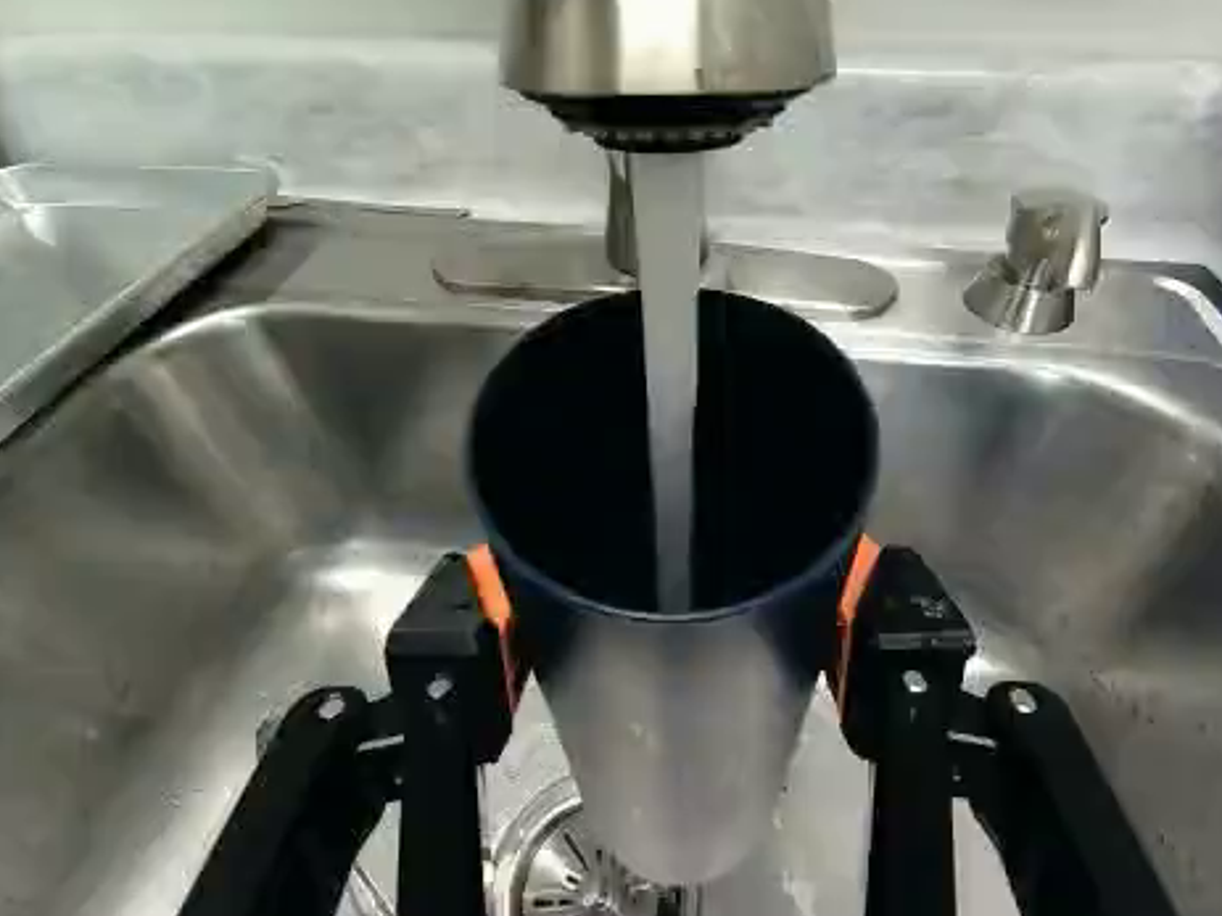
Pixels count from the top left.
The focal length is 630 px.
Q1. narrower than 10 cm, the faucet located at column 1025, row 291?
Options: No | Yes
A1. Yes

